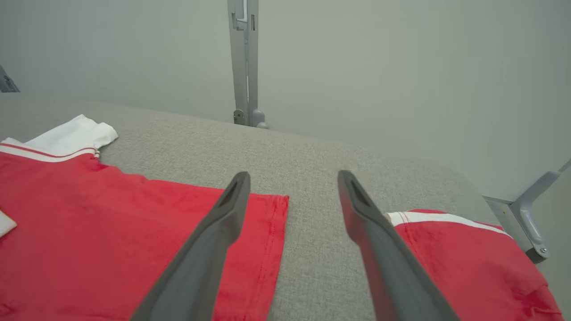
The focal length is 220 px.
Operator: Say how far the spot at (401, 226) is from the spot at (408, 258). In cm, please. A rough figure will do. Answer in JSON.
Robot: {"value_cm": 19}
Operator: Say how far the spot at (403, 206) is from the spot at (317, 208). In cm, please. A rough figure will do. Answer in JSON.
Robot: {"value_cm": 12}
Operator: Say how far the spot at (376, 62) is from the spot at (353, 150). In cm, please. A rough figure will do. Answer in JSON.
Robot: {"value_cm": 31}
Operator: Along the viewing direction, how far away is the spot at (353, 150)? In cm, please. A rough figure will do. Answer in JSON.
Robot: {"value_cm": 39}
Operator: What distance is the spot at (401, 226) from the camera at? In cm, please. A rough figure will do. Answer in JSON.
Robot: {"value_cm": 23}
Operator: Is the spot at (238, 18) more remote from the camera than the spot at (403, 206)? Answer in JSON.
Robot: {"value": true}
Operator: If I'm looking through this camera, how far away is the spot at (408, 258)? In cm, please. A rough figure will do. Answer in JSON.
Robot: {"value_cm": 6}
